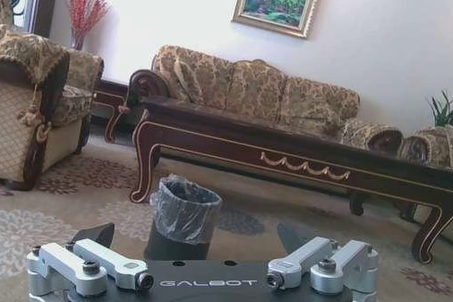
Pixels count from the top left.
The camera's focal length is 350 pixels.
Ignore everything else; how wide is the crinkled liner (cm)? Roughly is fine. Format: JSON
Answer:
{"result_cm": 24}
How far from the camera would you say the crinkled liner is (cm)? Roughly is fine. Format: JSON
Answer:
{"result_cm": 113}
